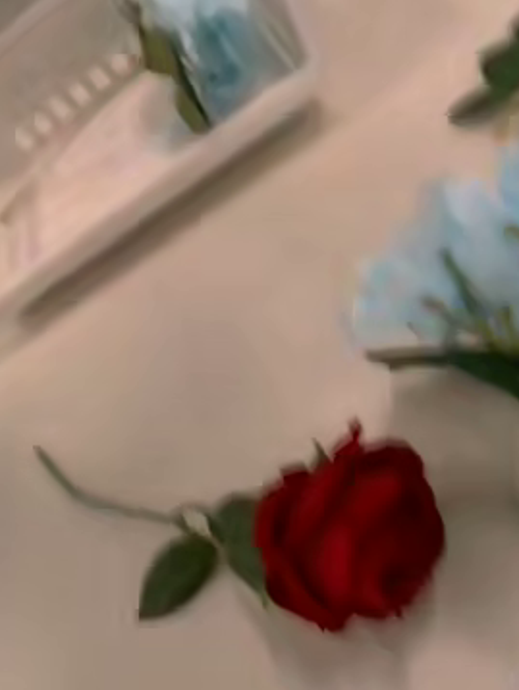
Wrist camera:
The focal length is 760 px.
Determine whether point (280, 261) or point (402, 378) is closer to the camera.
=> point (402, 378)
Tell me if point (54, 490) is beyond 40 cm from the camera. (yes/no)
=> yes
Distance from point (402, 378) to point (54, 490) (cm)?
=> around 24.1 cm
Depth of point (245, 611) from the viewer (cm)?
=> around 36.2 cm
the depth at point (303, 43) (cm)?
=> around 55.5 cm
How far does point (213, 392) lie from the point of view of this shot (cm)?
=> around 46.8 cm
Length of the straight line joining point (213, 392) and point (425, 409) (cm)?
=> around 14.1 cm
